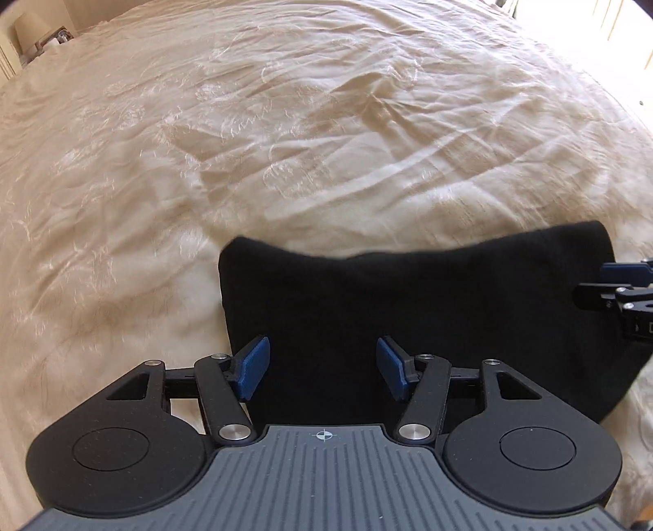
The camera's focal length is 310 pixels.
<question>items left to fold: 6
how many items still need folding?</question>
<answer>6 items</answer>
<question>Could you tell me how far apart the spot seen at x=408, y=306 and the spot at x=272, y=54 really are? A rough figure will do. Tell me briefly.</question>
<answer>Roughly 38 cm in a straight line.</answer>
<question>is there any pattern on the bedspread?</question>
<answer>yes, it has a faint, shiny floral-looking pattern woven into it.</answer>
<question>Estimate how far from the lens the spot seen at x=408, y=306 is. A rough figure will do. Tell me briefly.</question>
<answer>It's 18 cm away.</answer>
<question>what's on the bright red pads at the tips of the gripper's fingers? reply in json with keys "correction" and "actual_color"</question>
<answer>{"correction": "the pads on the fingertips aren't red", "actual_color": "blue"}</answer>
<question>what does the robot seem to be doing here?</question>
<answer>folding or handling some fabric</answer>
